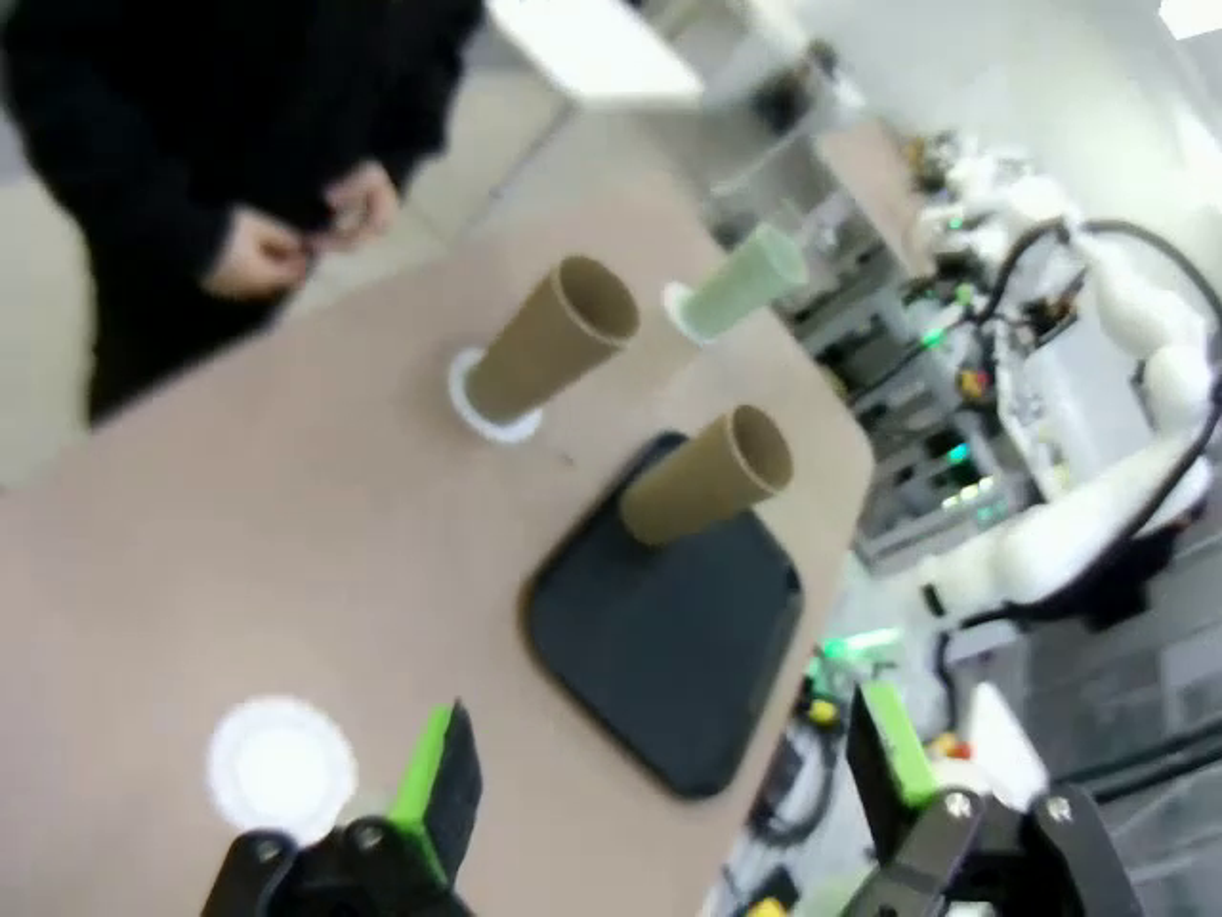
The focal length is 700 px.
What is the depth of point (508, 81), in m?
2.566
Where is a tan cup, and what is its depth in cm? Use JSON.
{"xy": [736, 467], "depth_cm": 55.4}
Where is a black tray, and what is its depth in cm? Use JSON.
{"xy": [669, 639], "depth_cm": 63.8}
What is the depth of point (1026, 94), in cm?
365.0
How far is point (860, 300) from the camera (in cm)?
236.3
